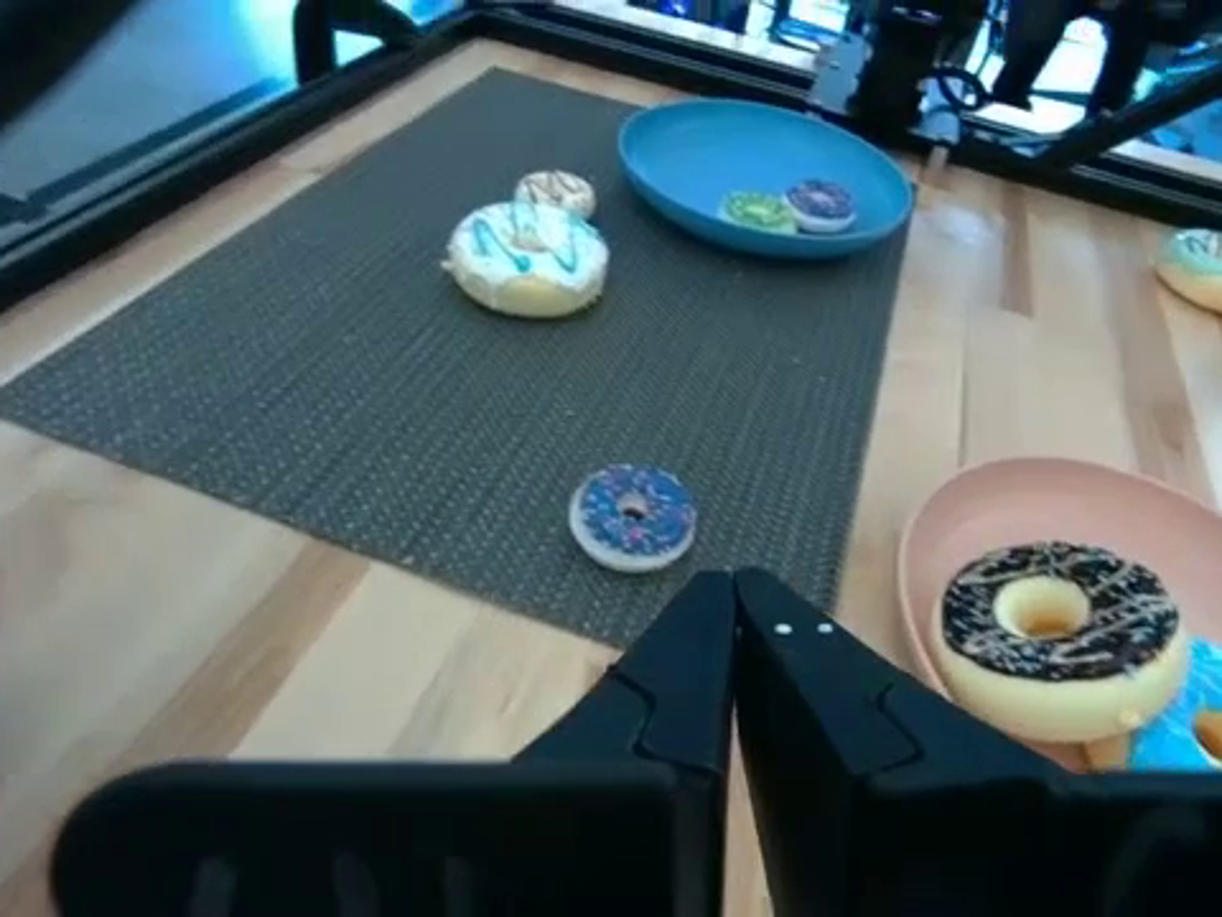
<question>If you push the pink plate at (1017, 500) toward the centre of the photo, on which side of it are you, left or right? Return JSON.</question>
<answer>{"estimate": "right"}</answer>
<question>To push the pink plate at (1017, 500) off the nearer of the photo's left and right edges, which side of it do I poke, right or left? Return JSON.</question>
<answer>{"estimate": "left"}</answer>
